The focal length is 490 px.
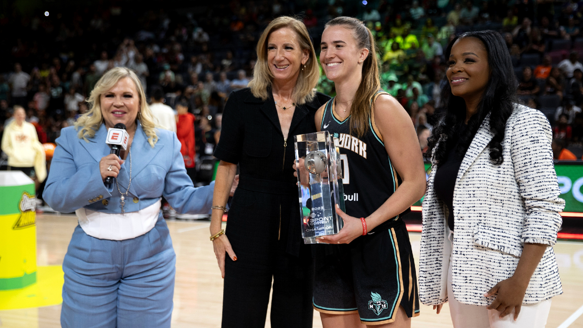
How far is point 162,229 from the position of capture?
2.36 metres

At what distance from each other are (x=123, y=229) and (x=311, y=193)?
3.09 feet

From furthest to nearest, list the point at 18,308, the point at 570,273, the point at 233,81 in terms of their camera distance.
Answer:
1. the point at 233,81
2. the point at 570,273
3. the point at 18,308

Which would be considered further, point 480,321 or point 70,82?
point 70,82

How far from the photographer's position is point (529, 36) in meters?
9.96

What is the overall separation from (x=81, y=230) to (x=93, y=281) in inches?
9.5

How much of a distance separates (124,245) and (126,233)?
0.17 ft

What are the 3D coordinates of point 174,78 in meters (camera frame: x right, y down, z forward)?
(-3.01, -2.18, 12.67)

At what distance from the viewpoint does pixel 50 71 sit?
14.6 meters

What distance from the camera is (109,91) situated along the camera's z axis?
7.44ft

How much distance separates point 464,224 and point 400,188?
25 centimetres

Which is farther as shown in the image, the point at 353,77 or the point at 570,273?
the point at 570,273

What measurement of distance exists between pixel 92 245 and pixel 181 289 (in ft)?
7.31

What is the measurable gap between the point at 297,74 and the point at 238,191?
587 millimetres

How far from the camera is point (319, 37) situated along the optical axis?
2.73m

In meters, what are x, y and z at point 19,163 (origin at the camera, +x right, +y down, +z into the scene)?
(-4.53, 0.00, 8.24)

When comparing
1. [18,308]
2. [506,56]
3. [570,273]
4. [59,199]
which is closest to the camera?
[506,56]

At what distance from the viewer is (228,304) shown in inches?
82.3

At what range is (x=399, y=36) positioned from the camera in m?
11.4

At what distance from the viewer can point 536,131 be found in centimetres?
155

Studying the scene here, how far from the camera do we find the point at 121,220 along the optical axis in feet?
7.30

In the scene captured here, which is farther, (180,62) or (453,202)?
(180,62)

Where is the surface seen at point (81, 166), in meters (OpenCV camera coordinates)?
(-0.94, 0.01, 2.21)
